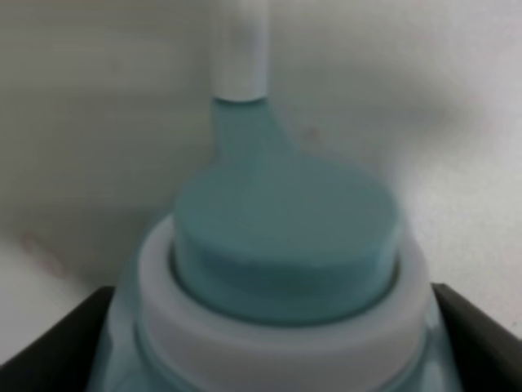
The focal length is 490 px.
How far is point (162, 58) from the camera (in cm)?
10.7
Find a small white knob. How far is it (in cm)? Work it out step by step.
Position in the image: (241, 49)
Endpoints: (211, 50), (268, 51)
Span in the image = sqrt((268 - 211)**2 + (51 - 50)**2) = 57 px
Real span ~ 1.2 cm
Distance = focal length * real span / span in the image = 490 * 1.2 / 57 = 10.3 cm
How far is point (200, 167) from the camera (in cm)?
11.9
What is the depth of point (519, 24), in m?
0.101
